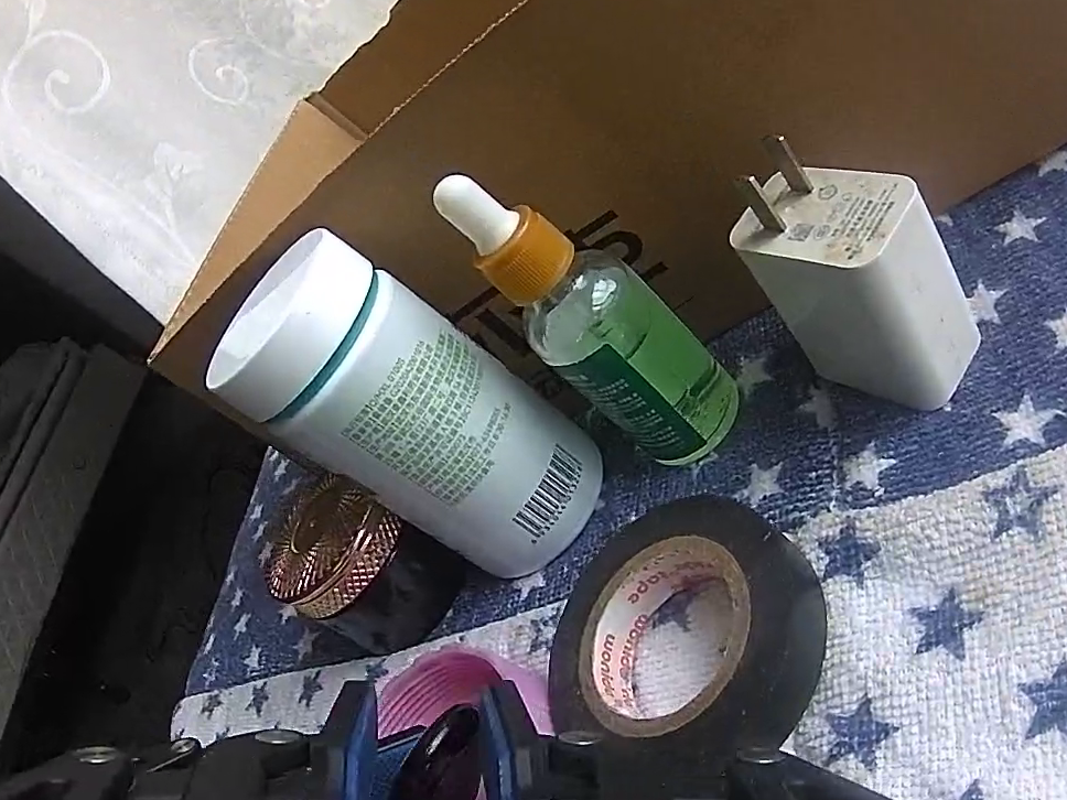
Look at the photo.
Which side of the green dropper bottle at x=603, y=331, right or left from the camera's view, is nearer to the white plug adapter for a hand to reach in?
Answer: right
To avoid crossing, the arm entering from the image's right edge should take which object, the green dropper bottle at x=603, y=331 or the white plug adapter?
Answer: the white plug adapter
